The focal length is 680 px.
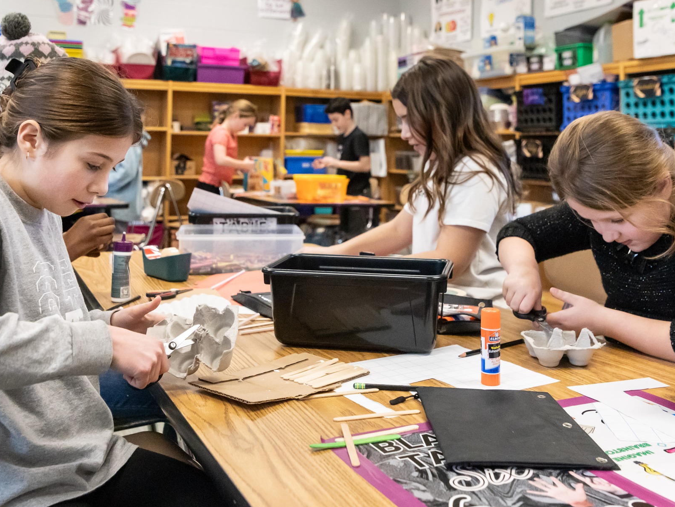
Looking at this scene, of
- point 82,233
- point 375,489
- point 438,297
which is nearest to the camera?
point 375,489

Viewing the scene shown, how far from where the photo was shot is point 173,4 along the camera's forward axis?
251 inches

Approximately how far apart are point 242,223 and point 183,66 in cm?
407

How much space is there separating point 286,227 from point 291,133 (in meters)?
4.28

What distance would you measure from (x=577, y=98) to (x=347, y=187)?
2295 mm

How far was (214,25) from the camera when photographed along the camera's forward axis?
21.5ft

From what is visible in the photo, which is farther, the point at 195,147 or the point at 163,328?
the point at 195,147

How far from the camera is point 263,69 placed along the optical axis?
247 inches

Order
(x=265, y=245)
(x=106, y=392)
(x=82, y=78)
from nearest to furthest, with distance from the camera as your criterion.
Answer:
(x=82, y=78) < (x=106, y=392) < (x=265, y=245)

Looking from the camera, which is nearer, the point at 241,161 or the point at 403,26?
the point at 241,161

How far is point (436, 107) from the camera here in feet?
6.82

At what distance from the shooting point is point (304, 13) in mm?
6897

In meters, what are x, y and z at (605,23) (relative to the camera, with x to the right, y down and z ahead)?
(1.58, -1.35, 4.06)

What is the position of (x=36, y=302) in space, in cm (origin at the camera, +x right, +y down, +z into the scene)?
(-45, 7, 103)

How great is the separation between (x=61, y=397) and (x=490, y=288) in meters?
1.37

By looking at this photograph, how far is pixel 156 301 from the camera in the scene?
121cm

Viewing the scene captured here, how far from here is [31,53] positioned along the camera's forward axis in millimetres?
1708

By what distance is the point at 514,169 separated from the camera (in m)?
2.16

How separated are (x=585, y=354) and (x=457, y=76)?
108cm

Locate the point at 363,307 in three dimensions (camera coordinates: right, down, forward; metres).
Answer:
(0.05, 0.10, 1.32)

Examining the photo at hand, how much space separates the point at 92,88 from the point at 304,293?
0.54m

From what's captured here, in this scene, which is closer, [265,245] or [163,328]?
[163,328]

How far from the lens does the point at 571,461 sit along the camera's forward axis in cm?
84
